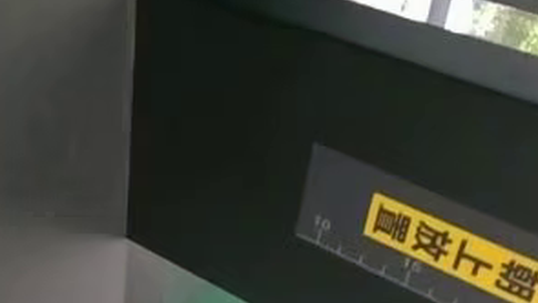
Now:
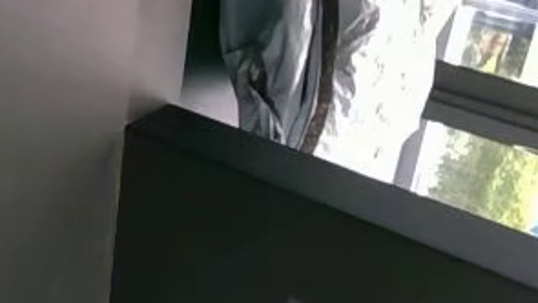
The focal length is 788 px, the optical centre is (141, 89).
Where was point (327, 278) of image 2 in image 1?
[353, 120]
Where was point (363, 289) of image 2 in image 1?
[392, 129]
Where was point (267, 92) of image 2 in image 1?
out of view
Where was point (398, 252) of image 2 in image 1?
[428, 88]
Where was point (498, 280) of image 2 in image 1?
[536, 110]
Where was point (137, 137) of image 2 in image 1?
out of view
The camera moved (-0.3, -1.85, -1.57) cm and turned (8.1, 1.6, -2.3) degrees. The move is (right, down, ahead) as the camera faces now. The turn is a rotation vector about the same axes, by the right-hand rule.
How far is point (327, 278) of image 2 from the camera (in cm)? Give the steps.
Same point in image 1: (353, 120)
Lens distortion: small
Corrected for the turn = (353, 120) rotated by (-8.1, -1.6, 2.3) degrees = (329, 241)
Parallax in y = 241 - 278 = -37 px
Pixels from centre = 241 - 89 = 152 px
Depth = (focal length * move down - pixels from centre * move ahead) / parallax = (788 * (-1.85) - 152 * (-1.57)) / (-37) = (-1457.8 - (-238.64)) / (-37) = -1219.16 / (-37) = 33.0 cm
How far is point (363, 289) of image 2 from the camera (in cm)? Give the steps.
Same point in image 1: (392, 129)
Lens distortion: small
Corrected for the turn = (392, 129) rotated by (-8.1, -1.6, 2.3) degrees = (368, 251)
Parallax in y = 251 - 289 = -38 px
Pixels from centre = 251 - 89 = 162 px
Depth = (focal length * move down - pixels from centre * move ahead) / parallax = (788 * (-1.85) - 162 * (-1.57)) / (-38) = (-1457.8 - (-254.34)) / (-38) = -1203.46 / (-38) = 31.7 cm
